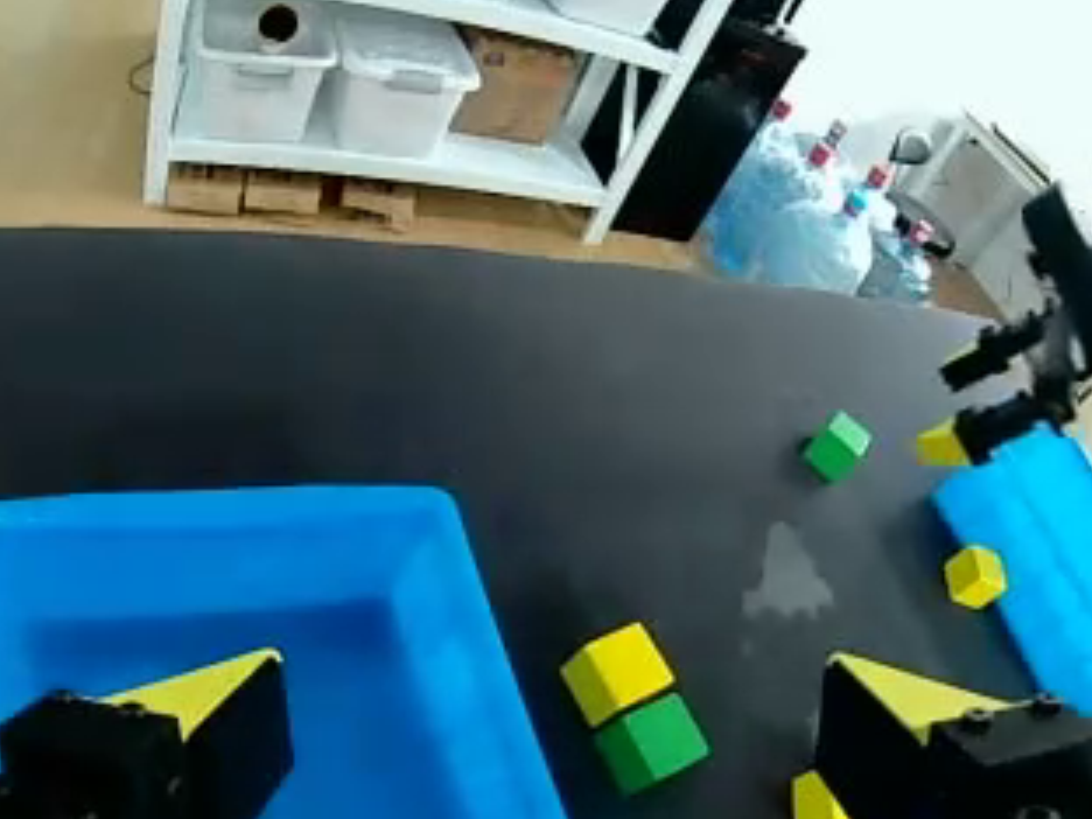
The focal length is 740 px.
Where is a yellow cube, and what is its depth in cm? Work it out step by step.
Pixel: (614, 670)
Opposite edges: (575, 695), (655, 650)
Size in the image = √((655 - 575)² + (695 - 650)²) = 92 px
Real size ≈ 3.8 cm
Distance = focal length · real size / size in the image = 740 · 3.8 / 92 = 30.6 cm
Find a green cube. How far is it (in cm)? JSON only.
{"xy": [652, 740], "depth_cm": 26.6}
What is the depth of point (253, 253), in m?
0.39
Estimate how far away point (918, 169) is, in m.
2.66
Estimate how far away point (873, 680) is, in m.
0.10
